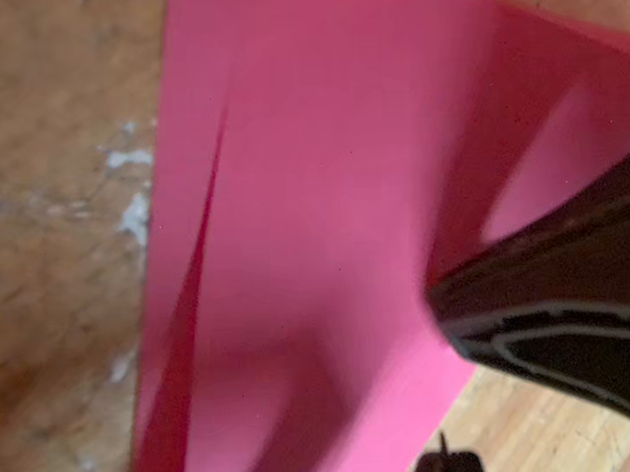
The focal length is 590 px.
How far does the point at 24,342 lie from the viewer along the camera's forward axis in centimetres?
9.5

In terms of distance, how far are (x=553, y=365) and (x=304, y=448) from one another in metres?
0.05

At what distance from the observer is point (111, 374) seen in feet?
0.33

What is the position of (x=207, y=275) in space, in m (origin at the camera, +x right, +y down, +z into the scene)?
(-0.016, 0.005, 0.104)

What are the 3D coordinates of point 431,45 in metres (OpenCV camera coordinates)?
(0.024, -0.037, 0.115)

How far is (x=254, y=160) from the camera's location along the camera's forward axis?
4.07 inches

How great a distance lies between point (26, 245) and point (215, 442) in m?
0.04

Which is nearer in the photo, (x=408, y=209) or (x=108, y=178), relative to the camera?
(x=108, y=178)

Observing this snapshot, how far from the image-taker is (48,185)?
9.1 cm

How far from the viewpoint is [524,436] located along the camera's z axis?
153mm

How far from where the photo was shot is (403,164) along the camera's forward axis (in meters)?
0.12

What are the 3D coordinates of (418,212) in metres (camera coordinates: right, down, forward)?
(0.022, -0.005, 0.121)

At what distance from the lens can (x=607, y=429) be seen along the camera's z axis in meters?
0.17

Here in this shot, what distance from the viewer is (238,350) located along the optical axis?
0.11 m

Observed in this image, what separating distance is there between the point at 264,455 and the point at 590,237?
0.226 feet

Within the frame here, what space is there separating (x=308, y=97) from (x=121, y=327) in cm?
4.5

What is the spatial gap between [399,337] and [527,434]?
0.183 ft

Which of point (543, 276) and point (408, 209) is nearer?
point (543, 276)

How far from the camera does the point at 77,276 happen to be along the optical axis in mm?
96

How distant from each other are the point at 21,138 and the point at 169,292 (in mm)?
30
